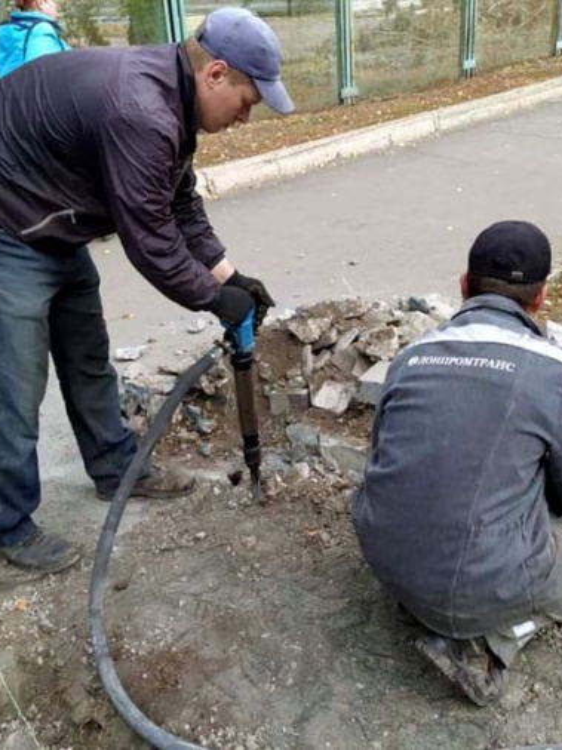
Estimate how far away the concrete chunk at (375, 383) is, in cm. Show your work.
Edges: (380, 360), (367, 404)
Physical size ≈ 20.2 cm
Apparent size = sqrt((380 - 367)^2 + (404 - 360)^2) = 46 px
Focal length ≈ 820 px
Depth = focal length * physical size / apparent size = 820 * 20.2 / 46 = 360.1 cm
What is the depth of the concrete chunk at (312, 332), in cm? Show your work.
Edges: (286, 327), (331, 325)
Physical size ≈ 21.7 cm
Apparent size = sqrt((331 - 286)^2 + (327 - 325)^2) = 45 px
Depth = focal length * physical size / apparent size = 820 * 21.7 / 45 = 395.4 cm
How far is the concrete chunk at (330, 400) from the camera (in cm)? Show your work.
Edges: (312, 394), (348, 407)
Physical size ≈ 17.0 cm
Apparent size = sqrt((348 - 312)^2 + (407 - 394)^2) = 38 px
Depth = focal length * physical size / apparent size = 820 * 17.0 / 38 = 366.8 cm
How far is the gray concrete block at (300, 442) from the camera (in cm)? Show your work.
Edges: (300, 423), (300, 460)
Physical size ≈ 16.0 cm
Apparent size = 460 - 423 = 37 px
Depth = focal length * physical size / apparent size = 820 * 16.0 / 37 = 354.6 cm
